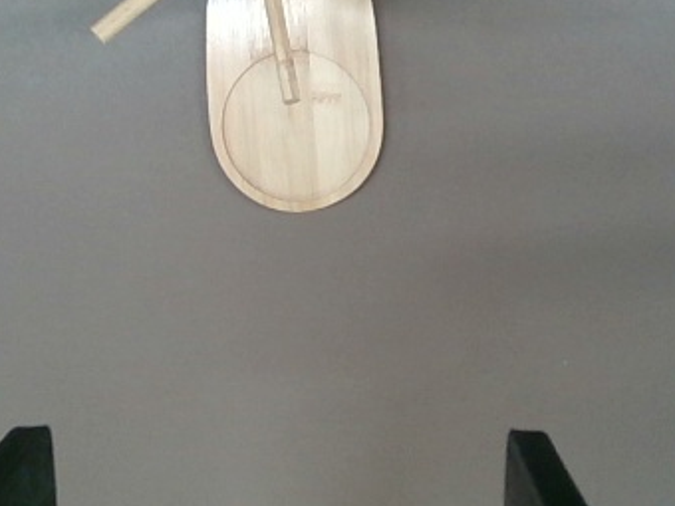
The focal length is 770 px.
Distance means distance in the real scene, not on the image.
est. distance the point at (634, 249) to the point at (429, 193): 0.17 metres.
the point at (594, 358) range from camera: 0.65 metres.
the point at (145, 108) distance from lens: 0.61 metres.
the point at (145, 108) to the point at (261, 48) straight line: 0.11 metres.
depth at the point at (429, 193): 0.62 metres.
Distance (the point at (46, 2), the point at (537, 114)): 0.40 metres.
